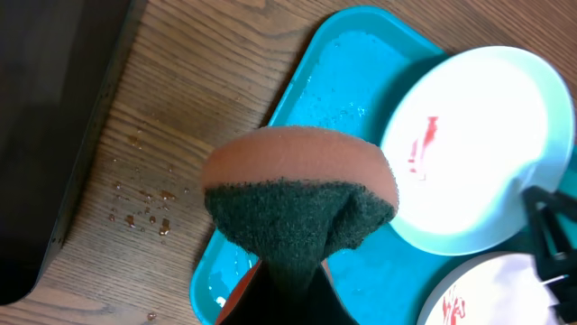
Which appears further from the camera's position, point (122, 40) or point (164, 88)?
point (164, 88)

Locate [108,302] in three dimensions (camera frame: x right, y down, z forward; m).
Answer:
(-0.153, 0.118, 0.245)

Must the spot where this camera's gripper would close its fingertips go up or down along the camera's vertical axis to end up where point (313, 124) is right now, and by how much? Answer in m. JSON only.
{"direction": "up", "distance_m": 0.067}

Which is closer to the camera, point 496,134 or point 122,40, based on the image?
point 122,40

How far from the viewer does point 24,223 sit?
21.8 cm

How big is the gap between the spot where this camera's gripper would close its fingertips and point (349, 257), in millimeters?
203

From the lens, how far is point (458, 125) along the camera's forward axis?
0.261 meters

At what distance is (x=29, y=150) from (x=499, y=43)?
404 millimetres

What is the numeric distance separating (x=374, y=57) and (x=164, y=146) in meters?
0.189

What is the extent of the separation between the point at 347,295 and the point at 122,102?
10.41 inches

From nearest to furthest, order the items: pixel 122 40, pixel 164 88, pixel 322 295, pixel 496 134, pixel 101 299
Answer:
1. pixel 322 295
2. pixel 122 40
3. pixel 164 88
4. pixel 101 299
5. pixel 496 134

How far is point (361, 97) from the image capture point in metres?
0.254

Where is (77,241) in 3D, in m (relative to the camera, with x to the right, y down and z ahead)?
(-0.169, 0.062, 0.231)

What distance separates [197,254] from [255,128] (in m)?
0.119

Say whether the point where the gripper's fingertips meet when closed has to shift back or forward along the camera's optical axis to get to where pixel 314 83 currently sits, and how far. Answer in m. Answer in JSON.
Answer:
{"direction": "forward", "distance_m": 0.148}

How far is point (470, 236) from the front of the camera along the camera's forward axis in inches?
11.57

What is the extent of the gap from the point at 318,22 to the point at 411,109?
0.350ft

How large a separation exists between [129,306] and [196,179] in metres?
0.126

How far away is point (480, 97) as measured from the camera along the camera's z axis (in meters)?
0.258

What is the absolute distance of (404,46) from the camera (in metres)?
0.246

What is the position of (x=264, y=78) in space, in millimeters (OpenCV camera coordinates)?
(-20, -69, 236)

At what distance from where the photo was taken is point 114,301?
246 millimetres

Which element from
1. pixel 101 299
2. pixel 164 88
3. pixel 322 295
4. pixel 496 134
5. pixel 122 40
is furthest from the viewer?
pixel 496 134

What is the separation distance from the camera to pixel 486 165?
279mm

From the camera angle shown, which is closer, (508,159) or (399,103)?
(399,103)

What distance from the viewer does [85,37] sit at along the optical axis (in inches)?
7.98

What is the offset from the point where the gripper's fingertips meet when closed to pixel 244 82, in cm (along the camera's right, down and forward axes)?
(-3.4, -9.8, 13.9)
